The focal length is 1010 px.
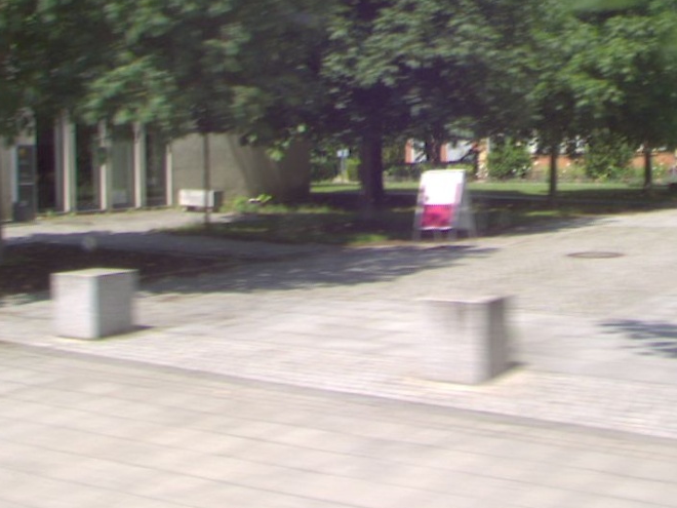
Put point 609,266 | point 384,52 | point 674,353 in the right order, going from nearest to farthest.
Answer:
1. point 674,353
2. point 609,266
3. point 384,52

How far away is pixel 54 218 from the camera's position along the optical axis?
2148 cm

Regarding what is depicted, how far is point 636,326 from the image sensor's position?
8.06 metres

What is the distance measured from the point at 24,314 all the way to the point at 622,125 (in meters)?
19.3

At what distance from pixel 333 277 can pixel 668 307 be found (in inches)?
168

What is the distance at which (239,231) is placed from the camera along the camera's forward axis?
1920 centimetres

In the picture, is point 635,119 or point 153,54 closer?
point 153,54

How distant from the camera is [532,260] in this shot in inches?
517

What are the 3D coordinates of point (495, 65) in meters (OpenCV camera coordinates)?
(2.55, -2.92, 15.96)

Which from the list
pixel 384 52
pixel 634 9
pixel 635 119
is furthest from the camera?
pixel 635 119

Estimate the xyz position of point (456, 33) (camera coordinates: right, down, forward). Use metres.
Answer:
(2.32, -4.12, 19.21)

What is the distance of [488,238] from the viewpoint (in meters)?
17.4

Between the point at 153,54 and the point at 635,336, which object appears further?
the point at 153,54

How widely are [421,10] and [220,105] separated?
5.97m

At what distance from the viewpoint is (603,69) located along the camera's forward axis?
2269 cm

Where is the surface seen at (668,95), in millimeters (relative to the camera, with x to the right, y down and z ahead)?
(8528, -3906, 25291)

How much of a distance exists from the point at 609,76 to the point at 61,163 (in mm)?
12523

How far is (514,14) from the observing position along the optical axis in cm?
1725

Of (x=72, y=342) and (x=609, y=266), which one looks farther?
(x=609, y=266)

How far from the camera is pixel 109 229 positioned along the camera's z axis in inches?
764

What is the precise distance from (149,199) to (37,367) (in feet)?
61.3

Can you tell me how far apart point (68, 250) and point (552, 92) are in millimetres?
11657

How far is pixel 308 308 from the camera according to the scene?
9574mm
